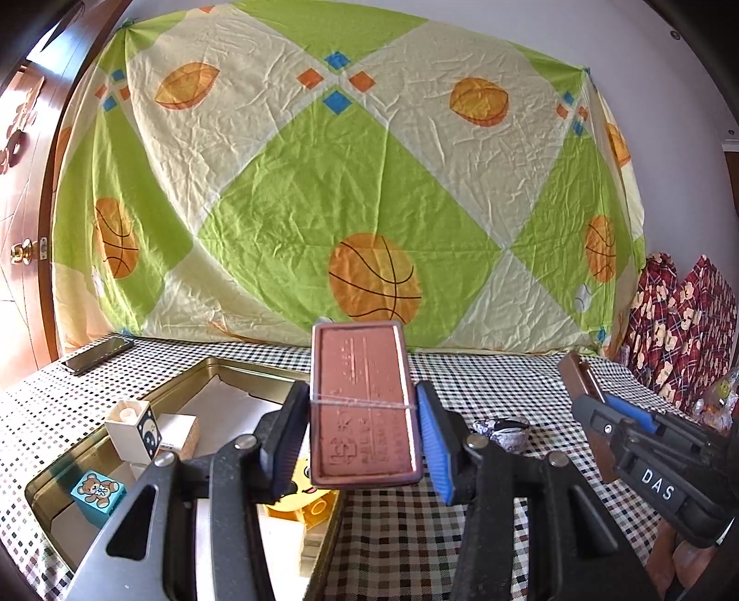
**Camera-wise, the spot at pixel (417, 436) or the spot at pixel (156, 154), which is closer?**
The spot at pixel (417, 436)

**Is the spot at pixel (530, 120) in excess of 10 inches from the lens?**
Yes

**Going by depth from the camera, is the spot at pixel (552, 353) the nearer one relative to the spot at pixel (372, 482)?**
No

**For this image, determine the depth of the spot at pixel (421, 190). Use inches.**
16.6 inches

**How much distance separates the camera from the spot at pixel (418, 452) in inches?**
3.8 inches

